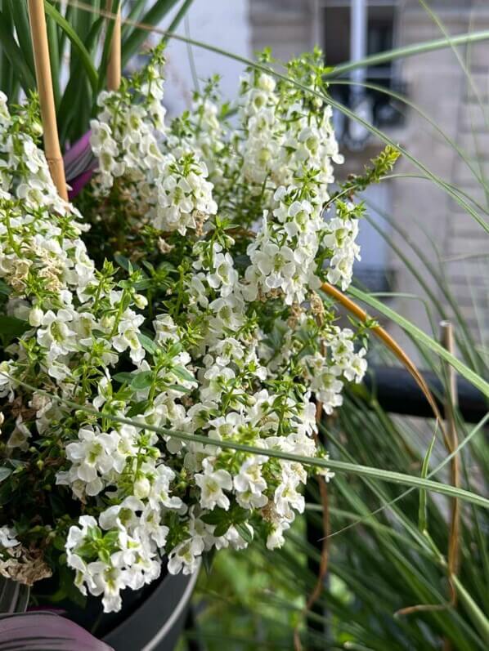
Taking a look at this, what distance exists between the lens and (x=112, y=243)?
465 millimetres

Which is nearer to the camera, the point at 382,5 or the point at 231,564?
the point at 231,564

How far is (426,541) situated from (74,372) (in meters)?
0.28

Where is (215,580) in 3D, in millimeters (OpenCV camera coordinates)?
(-46, 404, 1048)

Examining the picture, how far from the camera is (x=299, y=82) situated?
442 millimetres

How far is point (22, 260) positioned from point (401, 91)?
3671 mm

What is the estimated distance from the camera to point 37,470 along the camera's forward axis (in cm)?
36

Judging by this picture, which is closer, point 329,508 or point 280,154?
point 280,154

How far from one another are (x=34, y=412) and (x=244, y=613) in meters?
0.68

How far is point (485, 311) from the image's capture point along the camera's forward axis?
94cm

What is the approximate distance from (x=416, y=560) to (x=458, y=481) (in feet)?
0.50

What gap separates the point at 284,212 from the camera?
0.37 m

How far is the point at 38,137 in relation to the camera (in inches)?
17.6

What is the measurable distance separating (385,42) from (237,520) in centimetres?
382

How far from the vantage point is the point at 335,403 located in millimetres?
424

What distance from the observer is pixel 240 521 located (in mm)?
347

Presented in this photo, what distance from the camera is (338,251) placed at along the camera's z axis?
1.23 ft

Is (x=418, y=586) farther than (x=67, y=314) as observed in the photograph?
Yes

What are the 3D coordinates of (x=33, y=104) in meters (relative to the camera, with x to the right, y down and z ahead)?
(-0.13, -0.13, 0.40)

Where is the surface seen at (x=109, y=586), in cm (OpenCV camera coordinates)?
(-6, 12, 30)

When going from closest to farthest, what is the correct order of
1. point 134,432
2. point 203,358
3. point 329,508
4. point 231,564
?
point 134,432 < point 203,358 < point 329,508 < point 231,564

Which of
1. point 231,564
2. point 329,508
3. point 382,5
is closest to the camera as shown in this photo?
point 329,508

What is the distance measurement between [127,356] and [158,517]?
103 millimetres
